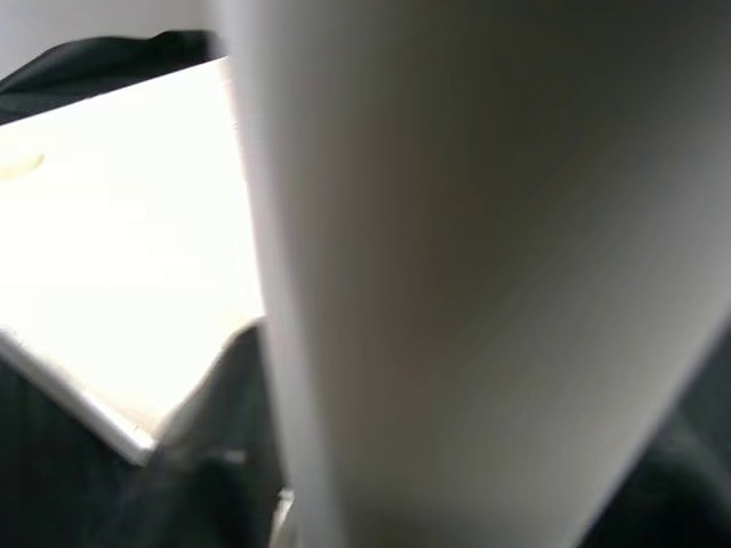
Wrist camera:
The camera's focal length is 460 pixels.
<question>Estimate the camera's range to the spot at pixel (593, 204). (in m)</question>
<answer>0.052 metres</answer>
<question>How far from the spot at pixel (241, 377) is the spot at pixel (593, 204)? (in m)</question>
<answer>0.051 metres</answer>
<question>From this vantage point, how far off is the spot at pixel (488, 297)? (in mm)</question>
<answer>52 millimetres</answer>
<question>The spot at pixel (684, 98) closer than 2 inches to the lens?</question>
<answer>Nope</answer>
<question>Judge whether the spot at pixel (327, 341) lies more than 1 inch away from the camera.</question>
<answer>Yep</answer>
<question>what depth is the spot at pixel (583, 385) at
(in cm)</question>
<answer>6.3 centimetres</answer>
